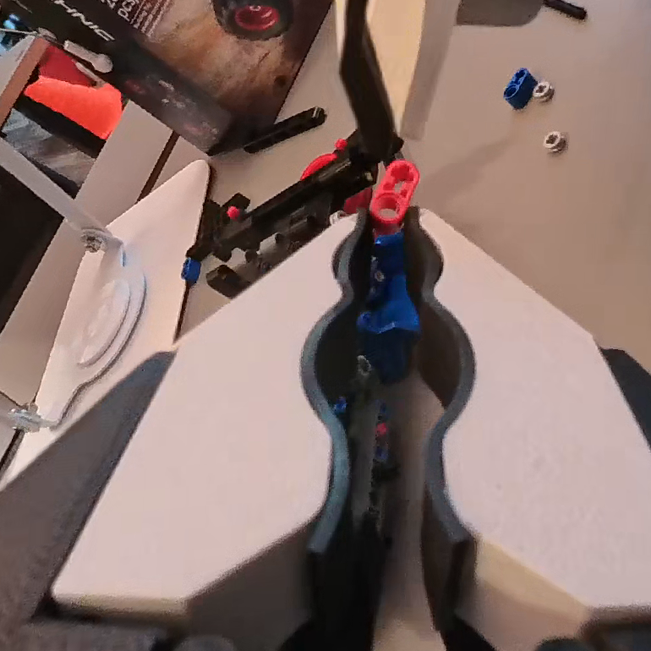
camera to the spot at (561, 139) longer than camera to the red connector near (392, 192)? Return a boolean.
True
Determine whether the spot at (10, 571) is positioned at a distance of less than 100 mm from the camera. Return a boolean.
True
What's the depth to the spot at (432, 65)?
~142 mm
